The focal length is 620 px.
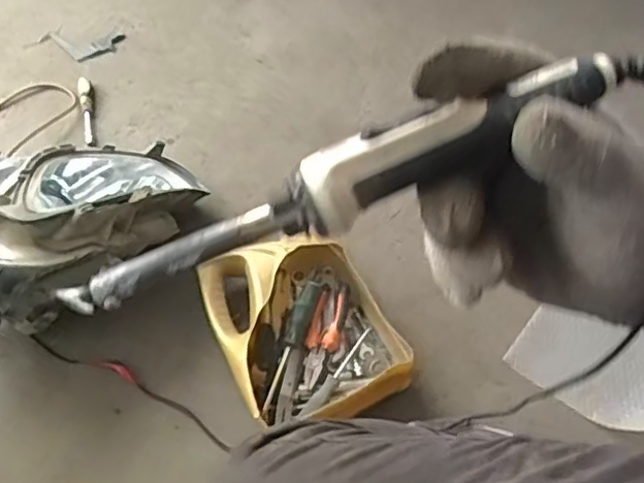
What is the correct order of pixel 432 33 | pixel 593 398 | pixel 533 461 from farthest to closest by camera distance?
1. pixel 432 33
2. pixel 593 398
3. pixel 533 461

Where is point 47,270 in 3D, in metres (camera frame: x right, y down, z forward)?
(-0.340, 0.036, 0.772)

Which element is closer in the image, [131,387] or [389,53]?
[131,387]

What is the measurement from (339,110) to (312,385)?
0.496m

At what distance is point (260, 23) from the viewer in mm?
1235

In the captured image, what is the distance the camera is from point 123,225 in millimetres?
833

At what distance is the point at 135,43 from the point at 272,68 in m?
0.299

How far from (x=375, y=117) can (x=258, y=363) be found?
491 mm

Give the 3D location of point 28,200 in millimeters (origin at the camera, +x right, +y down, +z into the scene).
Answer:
(-367, -51, 778)

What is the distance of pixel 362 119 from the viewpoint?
1.077 m

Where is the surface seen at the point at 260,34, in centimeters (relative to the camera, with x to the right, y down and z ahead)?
(-12.1, -40.6, 122.3)

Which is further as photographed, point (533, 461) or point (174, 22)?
point (174, 22)

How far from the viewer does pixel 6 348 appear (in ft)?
2.934

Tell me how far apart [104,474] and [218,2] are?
952mm

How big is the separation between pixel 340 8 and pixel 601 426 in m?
0.886

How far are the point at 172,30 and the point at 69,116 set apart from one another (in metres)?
0.316

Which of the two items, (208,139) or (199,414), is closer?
(199,414)

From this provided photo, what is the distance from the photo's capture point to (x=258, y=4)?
1.268 m

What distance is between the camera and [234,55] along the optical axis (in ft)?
3.949

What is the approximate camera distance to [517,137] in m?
0.220

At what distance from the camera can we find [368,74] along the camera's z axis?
1.154 meters

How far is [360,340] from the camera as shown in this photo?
83.6cm

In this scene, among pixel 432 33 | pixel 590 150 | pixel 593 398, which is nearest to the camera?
pixel 590 150
